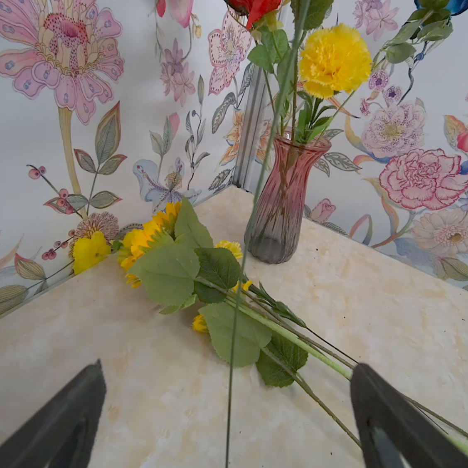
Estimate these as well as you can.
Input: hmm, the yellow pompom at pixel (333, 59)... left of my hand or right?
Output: right
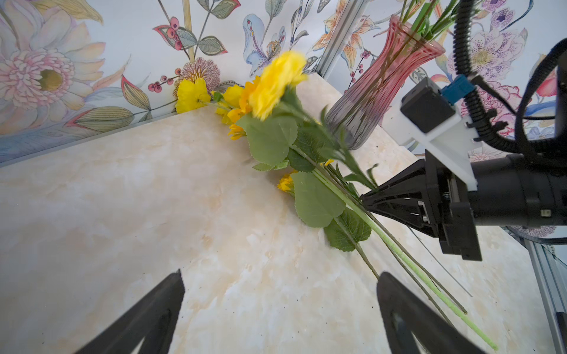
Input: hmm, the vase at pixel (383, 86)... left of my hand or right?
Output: right
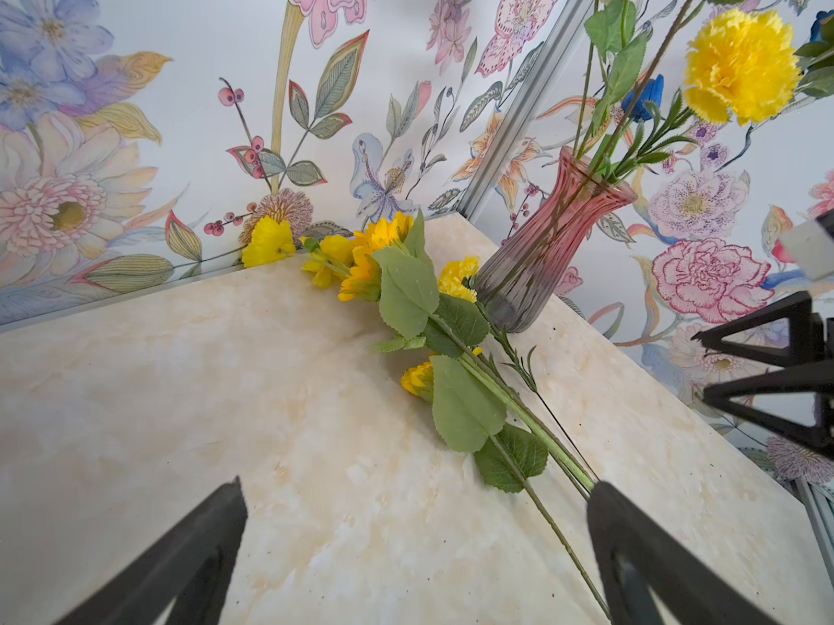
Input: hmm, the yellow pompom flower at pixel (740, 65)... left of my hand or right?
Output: right
